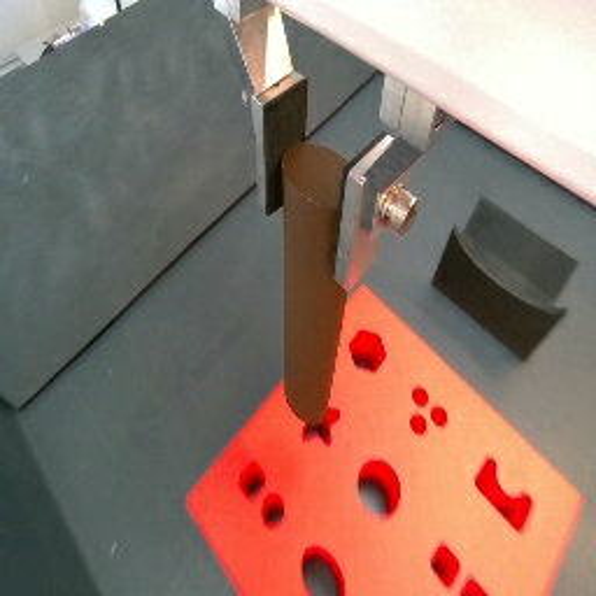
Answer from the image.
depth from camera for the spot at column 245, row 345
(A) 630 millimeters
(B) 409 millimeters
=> B
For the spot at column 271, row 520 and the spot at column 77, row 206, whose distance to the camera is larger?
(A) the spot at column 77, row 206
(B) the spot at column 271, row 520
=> A
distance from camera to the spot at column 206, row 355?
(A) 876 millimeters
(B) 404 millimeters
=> B
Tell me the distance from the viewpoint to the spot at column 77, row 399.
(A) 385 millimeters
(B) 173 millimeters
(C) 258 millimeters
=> A
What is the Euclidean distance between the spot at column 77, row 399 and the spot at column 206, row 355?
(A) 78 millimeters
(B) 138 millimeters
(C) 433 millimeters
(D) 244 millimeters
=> B
